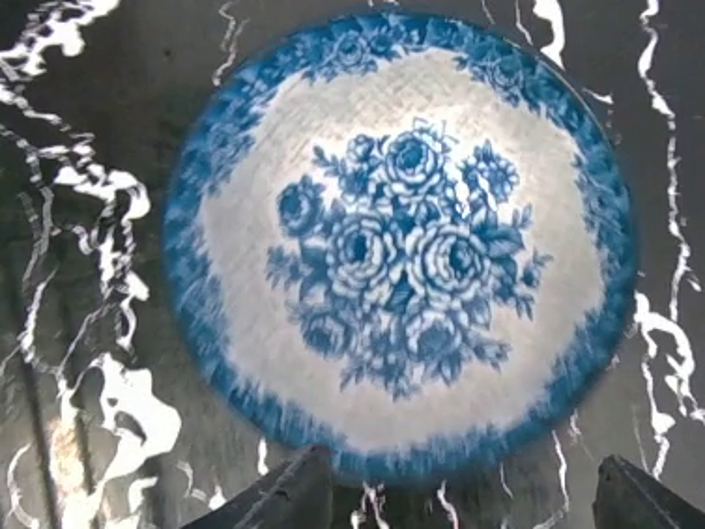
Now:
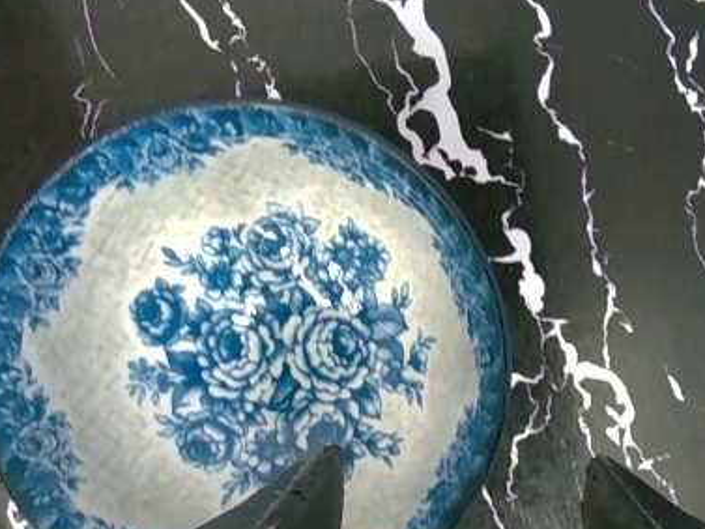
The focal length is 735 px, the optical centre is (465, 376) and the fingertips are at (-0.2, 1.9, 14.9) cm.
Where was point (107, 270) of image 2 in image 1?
[268, 157]
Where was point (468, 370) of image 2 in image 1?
[590, 281]
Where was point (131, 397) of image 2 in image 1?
[267, 280]
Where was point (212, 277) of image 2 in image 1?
[350, 182]
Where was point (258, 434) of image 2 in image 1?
[373, 332]
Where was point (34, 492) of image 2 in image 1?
[198, 342]
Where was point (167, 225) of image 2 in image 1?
[324, 125]
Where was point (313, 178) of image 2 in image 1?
[466, 96]
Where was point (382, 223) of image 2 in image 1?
[520, 146]
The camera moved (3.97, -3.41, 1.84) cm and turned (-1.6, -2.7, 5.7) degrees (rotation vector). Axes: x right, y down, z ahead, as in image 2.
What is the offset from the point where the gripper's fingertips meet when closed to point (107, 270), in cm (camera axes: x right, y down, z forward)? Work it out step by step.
In image 1: (268, 157)
Lens distortion: small
Corrected for the turn = (268, 157) rotated by (1.6, 2.7, -5.7) degrees = (282, 156)
Shift in x = 282 - 107 = 175 px
Pixels from centre = 282 - 465 = -183 px
Depth = (focal length * move right - pixels from centre * move ahead) / shift = (735 * 3.97 - (-183) * 1.84) / 175 = (2917.95 - (-336.72)) / 175 = 3254.67 / 175 = 18.6 cm
Right of the camera = (x - centre x) * depth / focal length = (107 - 465) * 18.6 / 735 = -9.1 cm
Down from the camera = (y - centre y) * depth / focal length = (270 - 376) * 18.6 / 735 = -2.7 cm
From the fingertips = (right, down, depth) - fingertips = (-9.1, -2.7, 18.6) - (-0.2, 1.9, 14.9) = (-8.9, -4.6, 3.7) cm
Between the fingers? no
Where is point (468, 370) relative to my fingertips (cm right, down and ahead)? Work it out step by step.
In image 1: (590, 281)
Lens distortion: small
Corrected for the turn = (590, 281) rotated by (1.6, 2.7, -5.7) degrees = (615, 245)
Shift in x = 615 - 468 = 147 px
Pixels from centre = 615 - 465 = 150 px
Depth = (focal length * move right - pixels from centre * move ahead) / shift = (735 * 3.97 - 150 * 1.84) / 147 = (2917.95 - 276) / 147 = 2641.95 / 147 = 18.0 cm
Right of the camera = (x - centre x) * depth / focal length = (468 - 465) * 18.0 / 735 = 0.1 cm
Down from the camera = (y - centre y) * depth / focal length = (370 - 376) * 18.0 / 735 = -0.1 cm
From the fingertips = (right, down, depth) - fingertips = (0.1, -0.1, 18.0) - (-0.2, 1.9, 14.9) = (0.3, -2.0, 3.1) cm
Between the fingers? no
